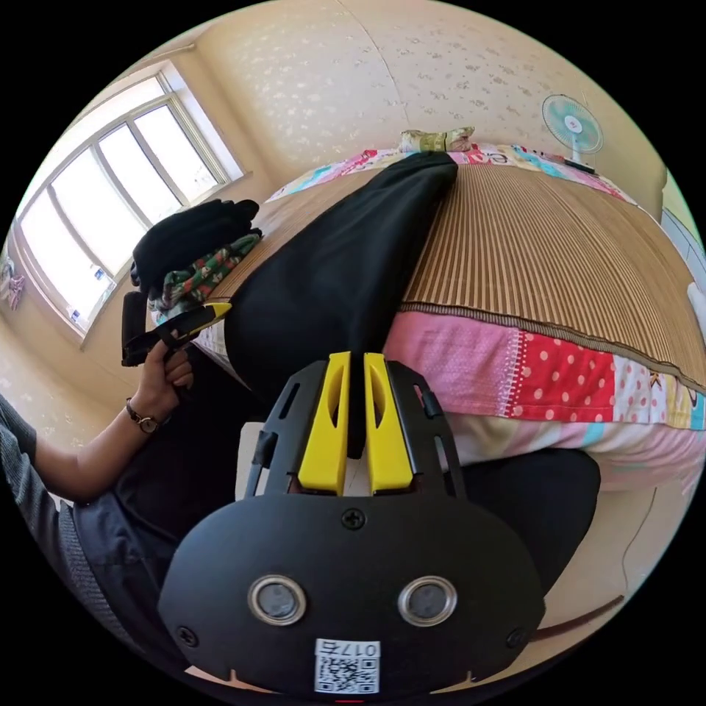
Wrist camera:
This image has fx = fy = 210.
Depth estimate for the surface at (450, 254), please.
~26.4 centimeters

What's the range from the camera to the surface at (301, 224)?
~56.4 centimeters

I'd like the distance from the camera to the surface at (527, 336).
~16.1 centimeters

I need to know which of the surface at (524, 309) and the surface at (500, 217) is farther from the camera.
the surface at (500, 217)

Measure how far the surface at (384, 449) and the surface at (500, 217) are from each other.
~48.7 centimeters

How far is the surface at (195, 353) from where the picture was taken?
~45.5 centimeters

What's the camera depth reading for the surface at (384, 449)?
~6.8 centimeters

